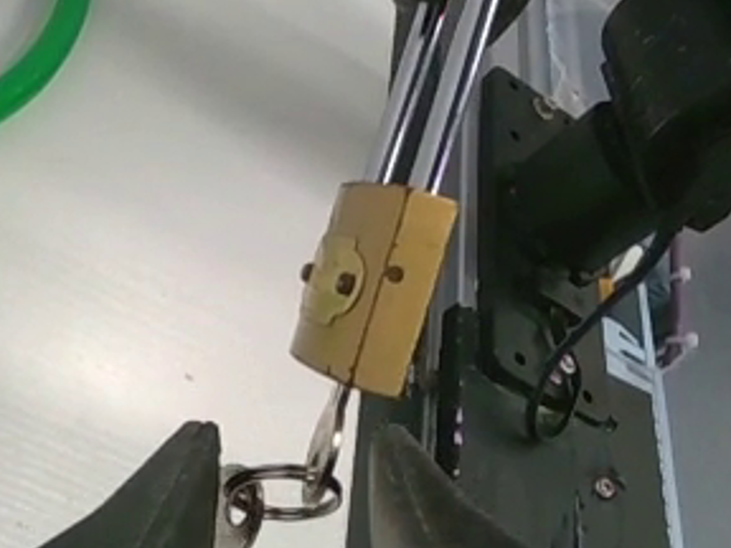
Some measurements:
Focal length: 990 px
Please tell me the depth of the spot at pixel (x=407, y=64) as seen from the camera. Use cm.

About 14 centimeters.

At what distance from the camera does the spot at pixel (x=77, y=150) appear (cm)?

I'd estimate 34 centimeters.

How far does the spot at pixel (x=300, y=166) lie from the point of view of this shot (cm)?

It's roughly 41 centimeters from the lens.

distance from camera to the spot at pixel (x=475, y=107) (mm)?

Roughly 520 millimeters.

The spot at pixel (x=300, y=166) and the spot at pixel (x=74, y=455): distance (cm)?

It comes to 17 centimeters.

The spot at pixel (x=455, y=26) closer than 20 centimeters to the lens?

Yes

